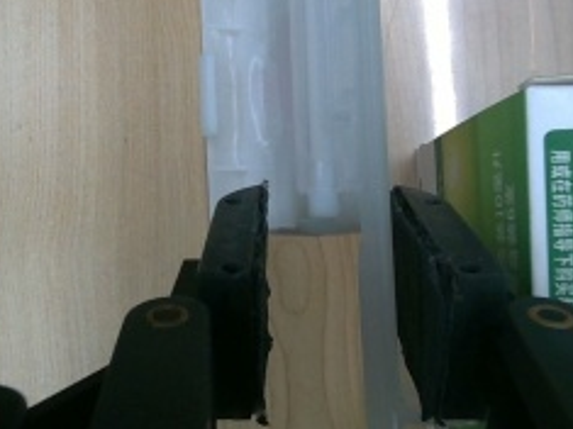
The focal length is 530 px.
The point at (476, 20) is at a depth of 17.2 cm.
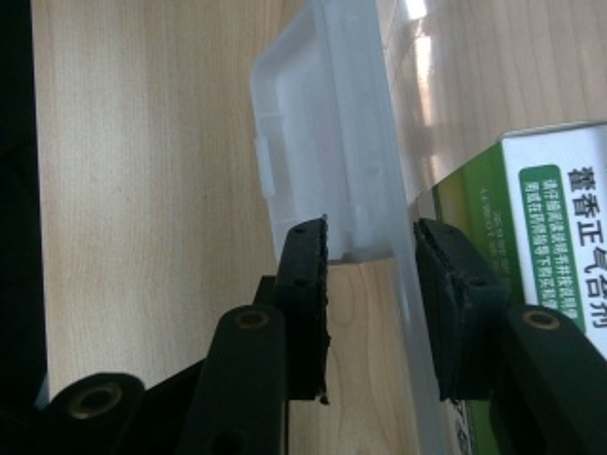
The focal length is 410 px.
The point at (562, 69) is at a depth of 17.6 cm.
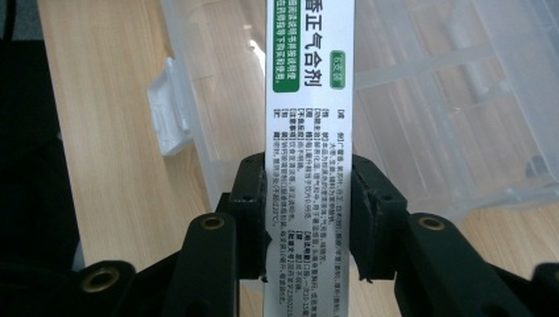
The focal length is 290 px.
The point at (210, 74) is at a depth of 32.7 cm.
